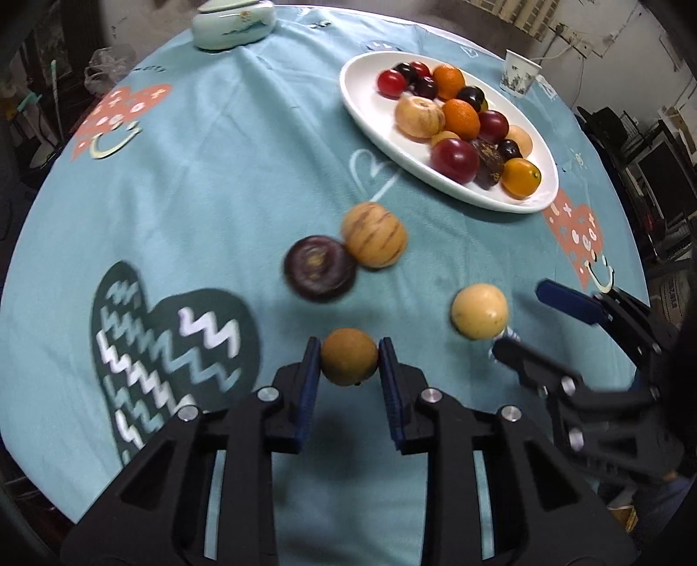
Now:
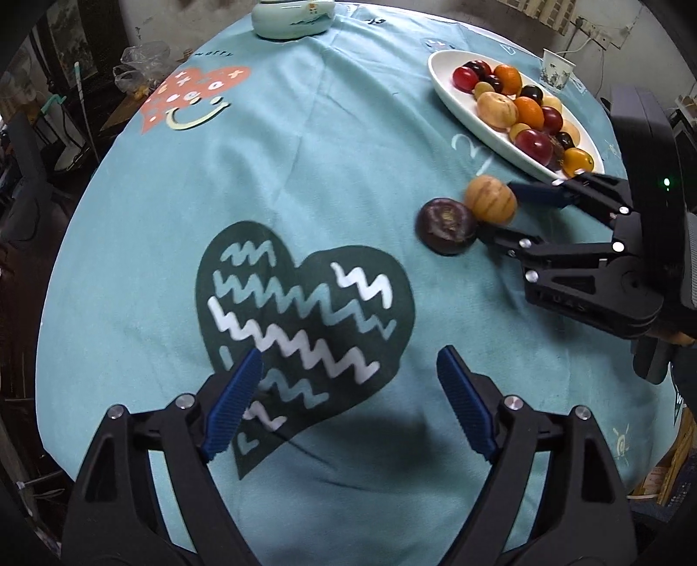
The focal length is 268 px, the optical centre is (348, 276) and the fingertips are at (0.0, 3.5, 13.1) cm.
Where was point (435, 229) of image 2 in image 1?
[299, 274]
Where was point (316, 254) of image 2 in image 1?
[167, 300]
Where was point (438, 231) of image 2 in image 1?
[302, 276]
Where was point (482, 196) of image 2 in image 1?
[356, 231]
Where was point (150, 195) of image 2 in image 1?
[67, 229]
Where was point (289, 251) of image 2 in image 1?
[146, 296]
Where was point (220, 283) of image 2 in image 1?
[105, 319]
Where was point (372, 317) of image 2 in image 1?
[213, 366]
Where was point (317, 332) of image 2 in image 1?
[163, 375]
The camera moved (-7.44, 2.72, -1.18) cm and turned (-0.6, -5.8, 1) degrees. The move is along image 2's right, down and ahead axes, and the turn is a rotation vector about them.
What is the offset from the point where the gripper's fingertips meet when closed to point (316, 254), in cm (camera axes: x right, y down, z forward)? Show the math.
Match in image 1: (167, 300)
Lens distortion: too large to triangulate
Depth ~ 15.5 cm
Right of the camera = (x - centre x) * depth / focal length = (316 - 348) * 15.5 / 268 = -1.9 cm
Down from the camera = (y - centre y) * depth / focal length = (254 - 276) * 15.5 / 268 = -1.3 cm
Offset = (right, down, depth) - fingertips = (-1.9, -1.3, 15.5) - (0.0, 3.5, 13.1) = (-1.9, -4.8, 2.4) cm
Between the fingers? no
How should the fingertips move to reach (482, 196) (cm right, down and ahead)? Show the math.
Match in image 1: (356, 231)
Lens distortion: too large to triangulate
Depth ~ 16.2 cm
Right of the camera ~ 9.2 cm
Down from the camera ~ -5.5 cm
Offset = (right, down, depth) - fingertips = (9.2, -5.5, 16.2) - (0.0, 3.5, 13.1) = (9.2, -9.0, 3.1) cm
Between the fingers? no
